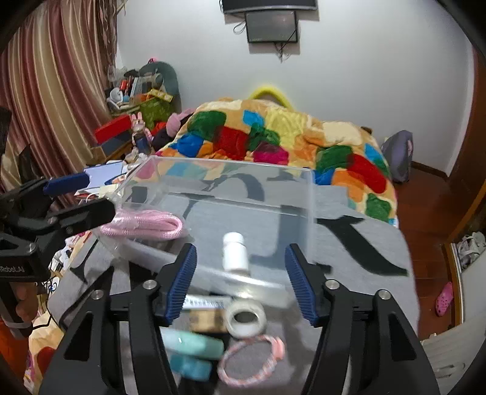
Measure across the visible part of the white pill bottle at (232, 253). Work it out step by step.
Real size ≈ 2.9 cm
Edge pixels: (222, 253), (248, 253)
Apparent size = 248 - 222 = 26 px
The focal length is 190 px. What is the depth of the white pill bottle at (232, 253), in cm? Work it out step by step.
Depth = focal length · real size / apparent size = 190 · 2.9 / 26 = 21.2 cm
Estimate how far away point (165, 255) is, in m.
0.153
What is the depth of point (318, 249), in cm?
22.3
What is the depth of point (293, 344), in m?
0.143
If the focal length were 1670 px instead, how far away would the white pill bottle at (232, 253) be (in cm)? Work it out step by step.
Depth = focal length · real size / apparent size = 1670 · 2.9 / 26 = 186.3 cm
